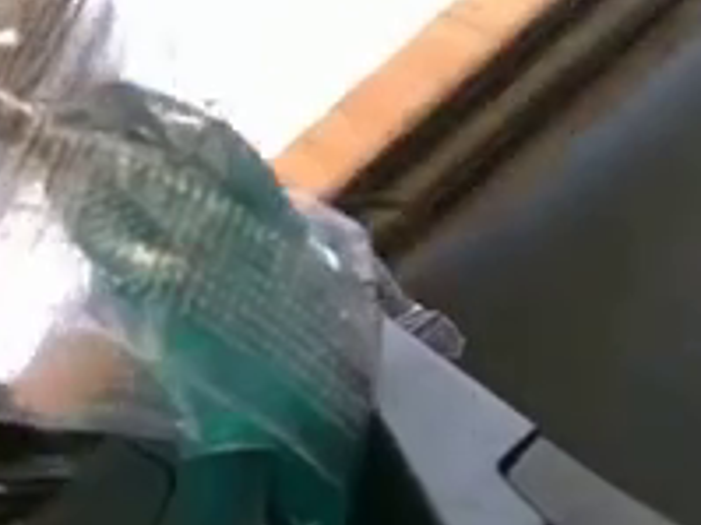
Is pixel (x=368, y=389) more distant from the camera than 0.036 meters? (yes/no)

Yes.

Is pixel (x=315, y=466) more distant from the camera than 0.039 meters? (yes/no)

Yes.

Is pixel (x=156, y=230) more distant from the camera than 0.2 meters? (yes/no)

No.

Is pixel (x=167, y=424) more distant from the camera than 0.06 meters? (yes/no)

Yes.

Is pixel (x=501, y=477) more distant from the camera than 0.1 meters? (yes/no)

No.

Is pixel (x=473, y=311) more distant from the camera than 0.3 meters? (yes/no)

Yes.

